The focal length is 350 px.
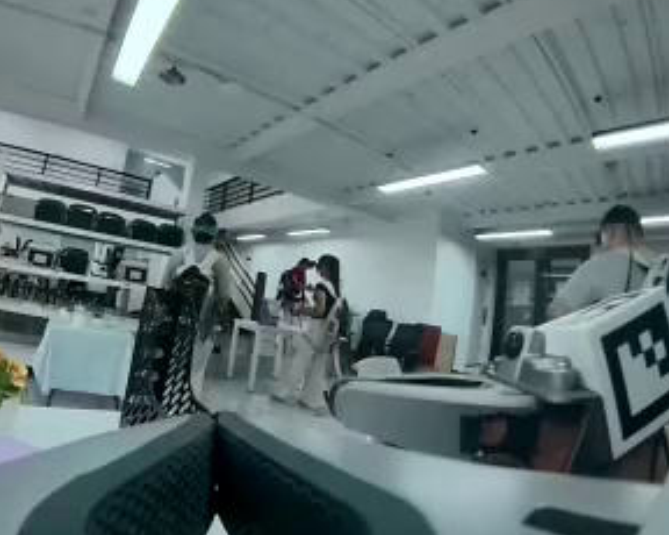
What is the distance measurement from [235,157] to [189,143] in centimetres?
61.8

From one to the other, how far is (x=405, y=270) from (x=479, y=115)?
2666 millimetres

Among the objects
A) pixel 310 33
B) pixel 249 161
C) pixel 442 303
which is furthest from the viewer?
pixel 442 303

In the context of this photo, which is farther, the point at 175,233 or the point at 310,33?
the point at 175,233

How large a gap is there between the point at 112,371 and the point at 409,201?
4664 mm

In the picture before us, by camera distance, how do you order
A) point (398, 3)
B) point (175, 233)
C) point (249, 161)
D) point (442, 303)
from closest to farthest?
1. point (398, 3)
2. point (175, 233)
3. point (249, 161)
4. point (442, 303)

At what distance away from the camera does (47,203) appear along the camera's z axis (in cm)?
235.9

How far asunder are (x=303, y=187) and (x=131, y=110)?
2.51m

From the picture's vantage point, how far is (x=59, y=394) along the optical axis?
2.06 meters

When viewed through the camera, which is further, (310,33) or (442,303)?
(442,303)

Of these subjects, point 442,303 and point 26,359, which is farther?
point 442,303

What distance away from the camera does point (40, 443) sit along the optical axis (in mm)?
434

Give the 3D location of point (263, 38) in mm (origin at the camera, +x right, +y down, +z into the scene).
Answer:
(-409, -1624, 2179)

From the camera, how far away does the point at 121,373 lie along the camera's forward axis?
7.180 ft

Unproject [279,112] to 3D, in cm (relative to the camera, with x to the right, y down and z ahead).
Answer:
(-47.2, -151.5, 324.2)

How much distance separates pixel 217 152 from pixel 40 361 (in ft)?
10.11

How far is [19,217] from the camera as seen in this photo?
85.59 inches

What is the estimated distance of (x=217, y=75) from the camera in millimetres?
2456

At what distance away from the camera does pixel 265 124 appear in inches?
136.91

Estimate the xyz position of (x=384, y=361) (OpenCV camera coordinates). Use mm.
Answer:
(254, 457, 1761)

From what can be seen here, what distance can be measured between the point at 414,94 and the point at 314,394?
3.00m

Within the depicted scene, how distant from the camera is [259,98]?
2989mm

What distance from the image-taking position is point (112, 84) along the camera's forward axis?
2.56 meters
